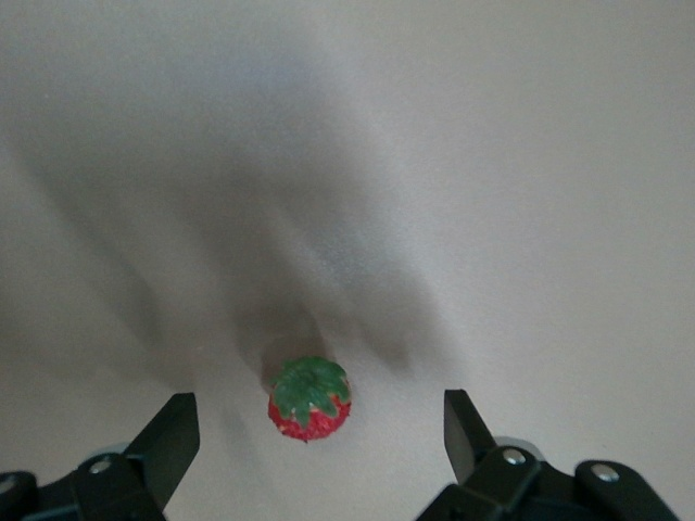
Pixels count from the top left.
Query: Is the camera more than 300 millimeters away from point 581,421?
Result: no
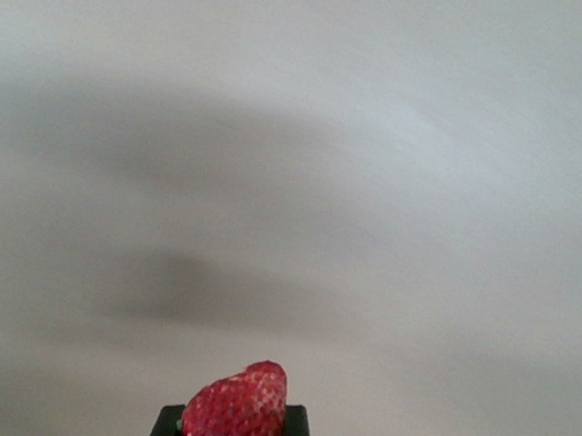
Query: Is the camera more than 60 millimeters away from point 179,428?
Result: yes
